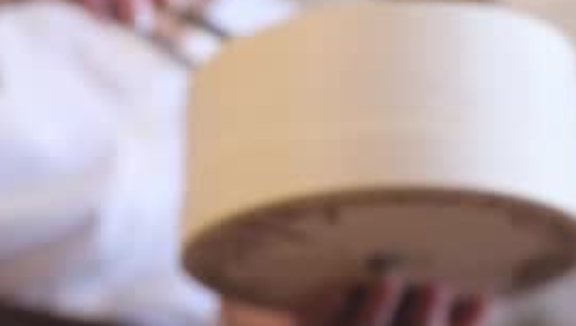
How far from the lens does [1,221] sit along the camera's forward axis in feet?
3.84

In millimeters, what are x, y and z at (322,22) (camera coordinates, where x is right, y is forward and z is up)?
(20, 891, 81)

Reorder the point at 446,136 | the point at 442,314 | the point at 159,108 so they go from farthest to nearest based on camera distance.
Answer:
1. the point at 159,108
2. the point at 442,314
3. the point at 446,136

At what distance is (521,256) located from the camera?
949 millimetres

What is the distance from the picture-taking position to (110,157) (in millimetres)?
1257

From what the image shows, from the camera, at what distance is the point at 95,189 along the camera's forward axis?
1211mm

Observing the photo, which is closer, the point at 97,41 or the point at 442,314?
the point at 442,314

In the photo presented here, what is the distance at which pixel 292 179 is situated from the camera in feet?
2.77

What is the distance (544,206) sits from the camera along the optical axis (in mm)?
865

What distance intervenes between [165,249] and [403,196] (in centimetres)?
44

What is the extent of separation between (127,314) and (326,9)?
0.38 metres

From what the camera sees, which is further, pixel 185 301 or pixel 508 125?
pixel 185 301

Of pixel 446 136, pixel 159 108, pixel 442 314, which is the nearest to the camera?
pixel 446 136

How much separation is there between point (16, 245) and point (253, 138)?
35 centimetres

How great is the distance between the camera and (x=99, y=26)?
134 cm

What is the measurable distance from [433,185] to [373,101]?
0.06 metres

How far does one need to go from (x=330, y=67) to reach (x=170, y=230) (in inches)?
15.9

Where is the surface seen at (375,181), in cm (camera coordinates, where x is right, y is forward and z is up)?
(5, 83, -1)

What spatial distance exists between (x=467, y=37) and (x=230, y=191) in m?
0.16

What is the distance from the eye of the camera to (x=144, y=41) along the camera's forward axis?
1.33 metres

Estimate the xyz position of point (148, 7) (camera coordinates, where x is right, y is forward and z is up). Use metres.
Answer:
(-0.10, 1.06, 0.11)

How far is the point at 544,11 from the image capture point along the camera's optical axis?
2.38 m
